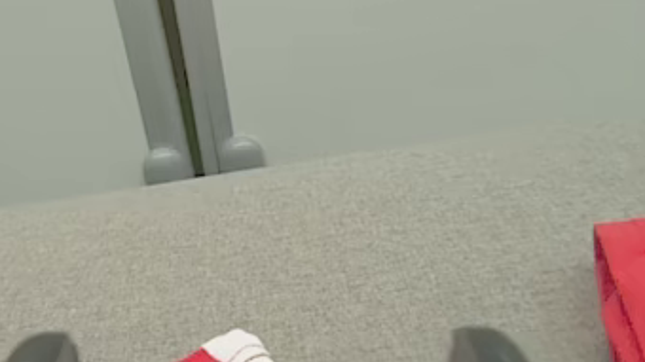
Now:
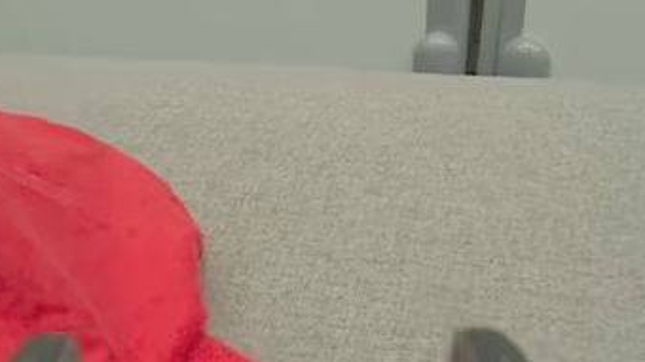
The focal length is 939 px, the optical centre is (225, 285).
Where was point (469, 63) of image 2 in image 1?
[195, 168]
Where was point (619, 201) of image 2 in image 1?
[273, 266]
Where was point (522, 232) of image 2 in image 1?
[191, 311]
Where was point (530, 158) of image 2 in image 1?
[199, 246]
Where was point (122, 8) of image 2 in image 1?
out of view
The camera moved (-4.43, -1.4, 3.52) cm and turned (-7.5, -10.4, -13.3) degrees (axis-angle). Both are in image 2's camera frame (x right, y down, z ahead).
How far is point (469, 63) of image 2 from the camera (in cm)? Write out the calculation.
Match in image 1: (195, 168)
Lens distortion: small
Without the rotation = (195, 168) rotated by (7.5, 10.4, 13.3) degrees = (410, 55)
Parallax in x = 410 − 469 = -59 px
Pixels from centre = 410 − 225 = 185 px
Depth = (focal length × move right − pixels from centre × move ahead) / parallax = (939 × (-4.43) − 185 × 3.52) / (-59) = (-4159.77 − 651.2) / (-59) = -4810.97 / (-59) = 81.5 cm
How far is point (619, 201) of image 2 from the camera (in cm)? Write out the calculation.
Match in image 1: (273, 266)
Lens distortion: small
Without the rotation = (273, 266) rotated by (7.5, 10.4, 13.3) degrees = (465, 173)
Parallax in x = 465 − 619 = -154 px
Pixels from centre = 465 − 225 = 240 px
Depth = (focal length × move right − pixels from centre × move ahead) / parallax = (939 × (-4.43) − 240 × 3.52) / (-154) = (-4159.77 − 844.8) / (-154) = -5004.57 / (-154) = 32.5 cm
